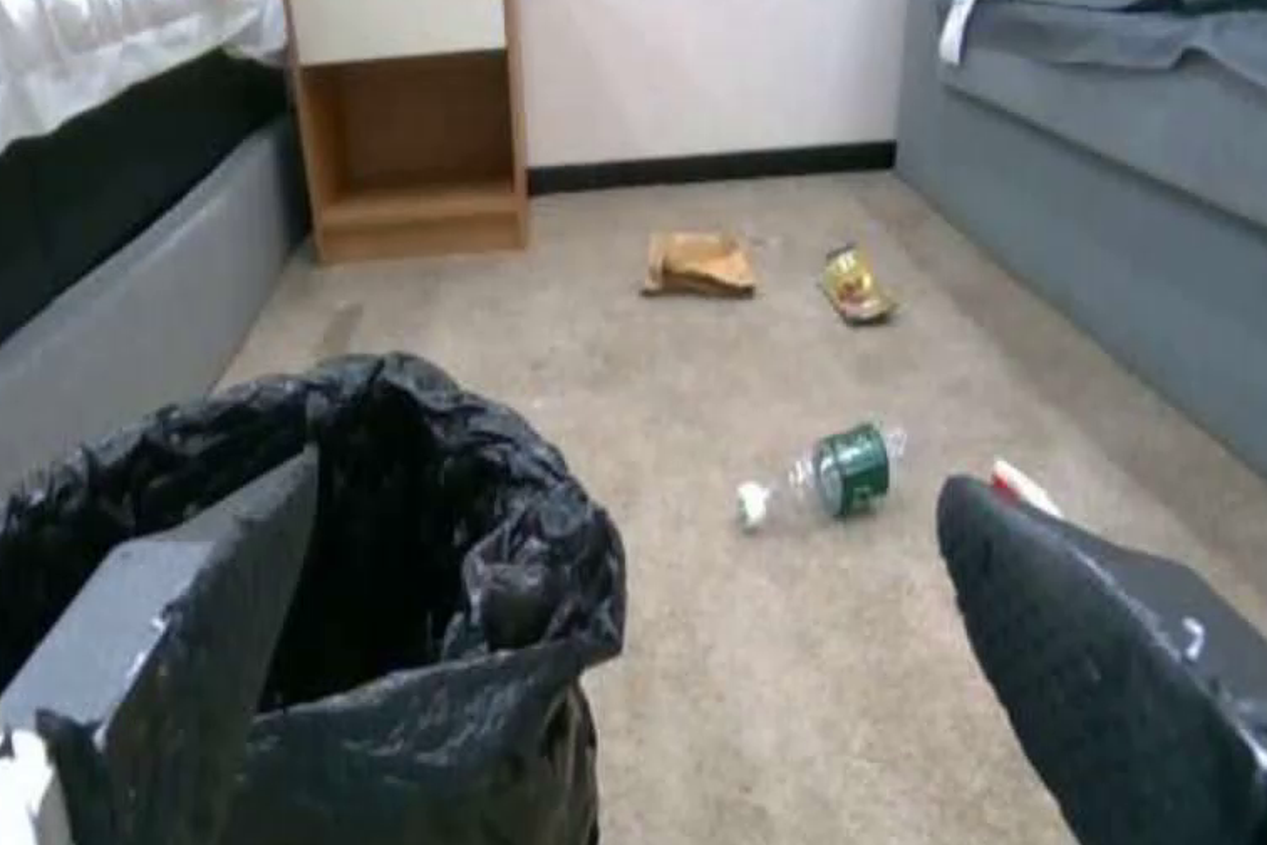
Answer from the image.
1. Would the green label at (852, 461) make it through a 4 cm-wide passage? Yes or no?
No.
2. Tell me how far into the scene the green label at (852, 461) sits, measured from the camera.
Around 82.9 cm.
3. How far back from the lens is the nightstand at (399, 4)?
Around 140.9 cm.
